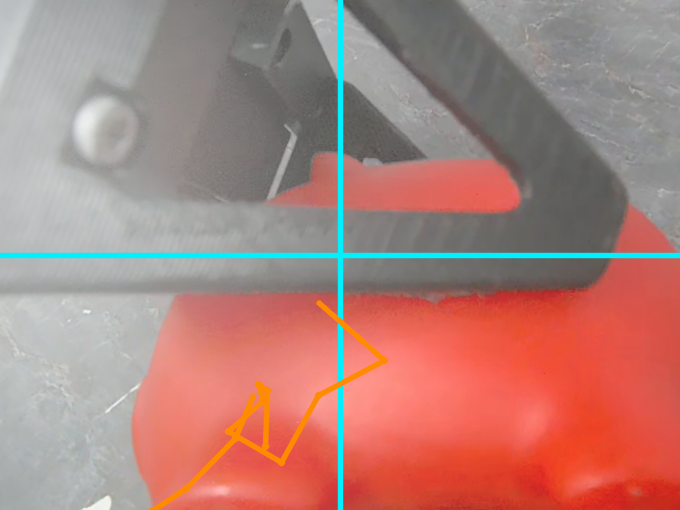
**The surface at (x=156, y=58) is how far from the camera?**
About 2.8 inches.

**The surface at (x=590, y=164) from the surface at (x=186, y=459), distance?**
About 2.7 inches.

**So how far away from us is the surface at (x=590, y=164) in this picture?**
About 2.9 inches.

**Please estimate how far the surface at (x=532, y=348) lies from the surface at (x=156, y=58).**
About 2.2 inches.

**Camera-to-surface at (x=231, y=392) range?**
About 3.3 inches.

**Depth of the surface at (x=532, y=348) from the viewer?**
About 2.9 inches.

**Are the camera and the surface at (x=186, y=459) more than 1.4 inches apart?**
Yep.

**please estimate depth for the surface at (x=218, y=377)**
About 3.4 inches.

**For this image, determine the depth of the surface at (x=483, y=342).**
About 3.0 inches.

